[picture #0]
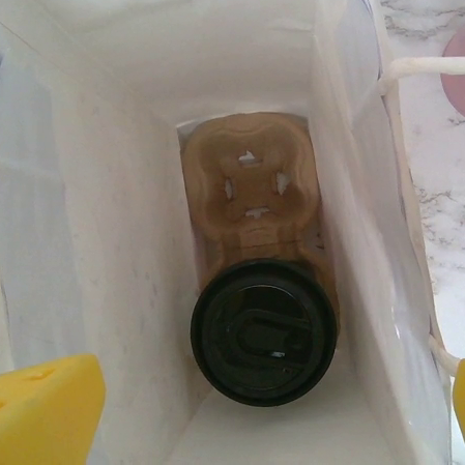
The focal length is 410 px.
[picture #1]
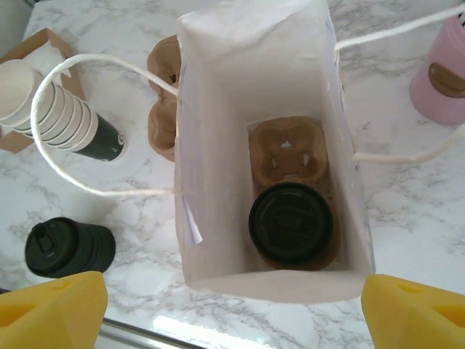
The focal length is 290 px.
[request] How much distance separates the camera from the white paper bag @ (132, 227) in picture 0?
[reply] Its depth is about 9 inches.
